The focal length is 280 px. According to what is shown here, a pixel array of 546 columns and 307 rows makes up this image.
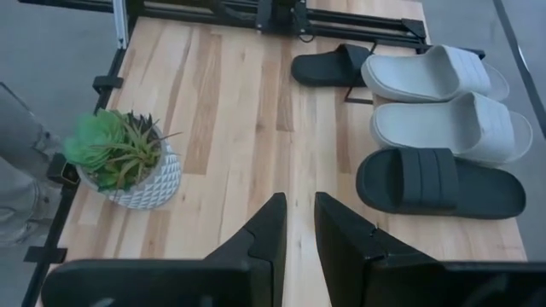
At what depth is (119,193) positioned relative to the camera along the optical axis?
0.393 meters

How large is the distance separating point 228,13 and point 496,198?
0.663 meters

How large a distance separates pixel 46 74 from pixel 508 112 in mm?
1994

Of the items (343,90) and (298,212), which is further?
(343,90)

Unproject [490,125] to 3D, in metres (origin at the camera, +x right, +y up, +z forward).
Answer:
(0.309, 0.042, 0.391)

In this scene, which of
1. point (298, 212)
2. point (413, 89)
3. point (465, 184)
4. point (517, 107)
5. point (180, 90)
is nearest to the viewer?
point (465, 184)

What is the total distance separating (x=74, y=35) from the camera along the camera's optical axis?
164.2 centimetres

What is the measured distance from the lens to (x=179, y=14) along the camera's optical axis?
2.253 feet

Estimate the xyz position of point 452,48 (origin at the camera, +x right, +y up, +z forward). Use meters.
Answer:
(0.297, 0.178, 0.455)

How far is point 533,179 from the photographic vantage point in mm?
1598

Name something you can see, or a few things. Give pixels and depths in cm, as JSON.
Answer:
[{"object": "plant", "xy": [128, 162], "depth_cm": 38.4}]

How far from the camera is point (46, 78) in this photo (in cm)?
150.9

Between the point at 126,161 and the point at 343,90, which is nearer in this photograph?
the point at 126,161

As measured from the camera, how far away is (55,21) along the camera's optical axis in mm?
1670

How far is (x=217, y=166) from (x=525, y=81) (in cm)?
240.6

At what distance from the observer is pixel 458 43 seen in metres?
2.046

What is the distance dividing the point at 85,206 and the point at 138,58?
0.349 m

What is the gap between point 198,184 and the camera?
0.533 meters
